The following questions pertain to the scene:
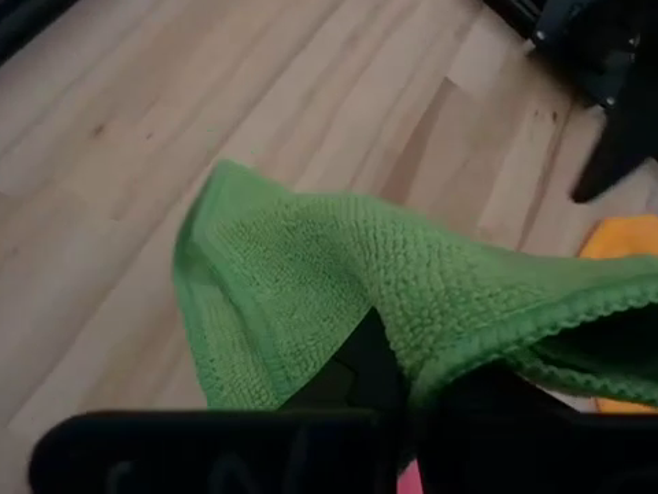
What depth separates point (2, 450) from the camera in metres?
0.244

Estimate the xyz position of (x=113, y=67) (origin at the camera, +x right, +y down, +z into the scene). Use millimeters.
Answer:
(-144, -120, 308)

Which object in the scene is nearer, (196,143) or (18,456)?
(18,456)

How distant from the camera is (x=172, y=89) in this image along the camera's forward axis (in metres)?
0.318

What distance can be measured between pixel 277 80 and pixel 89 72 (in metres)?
0.127

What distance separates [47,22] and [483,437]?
1.176 ft

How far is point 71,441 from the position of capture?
35 millimetres

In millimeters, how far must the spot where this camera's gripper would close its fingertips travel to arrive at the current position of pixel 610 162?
78

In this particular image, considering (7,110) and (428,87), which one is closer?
(7,110)

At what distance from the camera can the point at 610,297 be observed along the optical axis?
0.068m

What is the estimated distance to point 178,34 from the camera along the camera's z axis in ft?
1.081

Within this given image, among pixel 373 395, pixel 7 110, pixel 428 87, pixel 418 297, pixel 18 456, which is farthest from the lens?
pixel 428 87

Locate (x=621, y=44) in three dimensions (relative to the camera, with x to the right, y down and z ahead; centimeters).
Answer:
(29.2, -20.2, 41.8)

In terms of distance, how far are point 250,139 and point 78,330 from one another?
6.56 inches

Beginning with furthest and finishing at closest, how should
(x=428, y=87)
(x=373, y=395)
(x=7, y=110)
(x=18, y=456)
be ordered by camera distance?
(x=428, y=87), (x=7, y=110), (x=18, y=456), (x=373, y=395)

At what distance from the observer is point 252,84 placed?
341mm

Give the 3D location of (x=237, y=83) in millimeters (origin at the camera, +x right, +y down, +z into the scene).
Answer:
(-67, -122, 337)

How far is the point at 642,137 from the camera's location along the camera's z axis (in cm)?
11.9

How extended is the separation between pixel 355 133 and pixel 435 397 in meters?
0.316

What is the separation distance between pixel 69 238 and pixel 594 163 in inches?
10.99

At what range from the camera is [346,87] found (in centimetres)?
36.9

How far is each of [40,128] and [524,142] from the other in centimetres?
39.9

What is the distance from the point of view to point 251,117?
1.098 ft

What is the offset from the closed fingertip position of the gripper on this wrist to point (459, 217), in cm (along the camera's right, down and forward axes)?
(9.6, -4.6, 27.3)

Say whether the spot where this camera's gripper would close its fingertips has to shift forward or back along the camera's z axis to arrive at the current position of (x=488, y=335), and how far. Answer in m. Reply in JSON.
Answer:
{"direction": "back", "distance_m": 0.037}

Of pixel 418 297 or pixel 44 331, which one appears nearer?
pixel 418 297

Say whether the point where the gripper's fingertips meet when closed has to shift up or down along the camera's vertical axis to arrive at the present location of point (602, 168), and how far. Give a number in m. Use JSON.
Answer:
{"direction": "up", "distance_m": 0.043}
